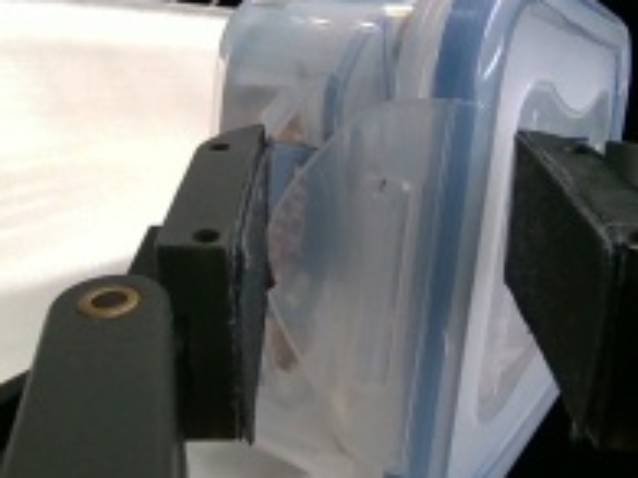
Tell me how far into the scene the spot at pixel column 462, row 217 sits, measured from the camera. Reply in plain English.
From the lens, the spot at pixel column 462, row 217 is about 0.100 metres away.
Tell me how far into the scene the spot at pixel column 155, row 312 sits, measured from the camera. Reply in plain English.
From the lens, the spot at pixel column 155, row 312 is about 0.071 metres away.
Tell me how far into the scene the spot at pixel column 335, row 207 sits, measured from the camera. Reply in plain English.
From the lens, the spot at pixel column 335, row 207 is about 0.113 metres away.
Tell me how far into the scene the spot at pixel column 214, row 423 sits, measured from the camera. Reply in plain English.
From the lens, the spot at pixel column 214, row 423 is about 0.083 metres away.
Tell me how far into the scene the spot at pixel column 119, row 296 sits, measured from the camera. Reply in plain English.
From the lens, the spot at pixel column 119, row 296 is about 0.075 metres away.
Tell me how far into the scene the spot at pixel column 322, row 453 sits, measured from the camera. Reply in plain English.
From the lens, the spot at pixel column 322, row 453 is about 0.128 metres away.
